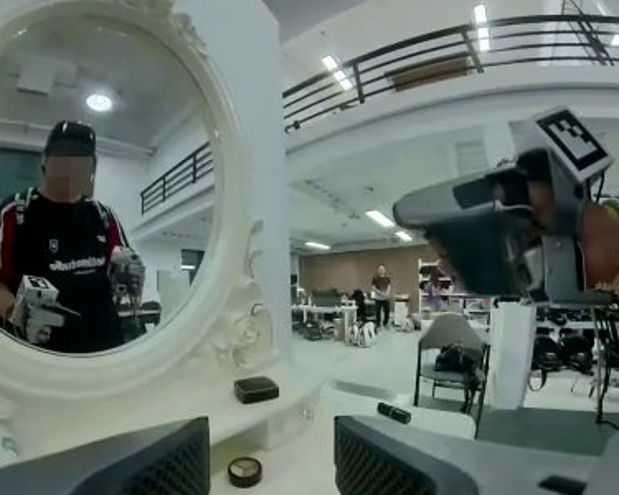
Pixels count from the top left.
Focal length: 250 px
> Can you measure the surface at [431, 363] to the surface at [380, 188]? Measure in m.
3.06
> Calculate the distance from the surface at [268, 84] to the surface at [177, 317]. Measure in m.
0.68
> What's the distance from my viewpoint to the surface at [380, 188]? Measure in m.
4.09
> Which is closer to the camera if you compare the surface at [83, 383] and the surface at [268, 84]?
surface at [83, 383]
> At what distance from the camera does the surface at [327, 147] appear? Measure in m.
2.78
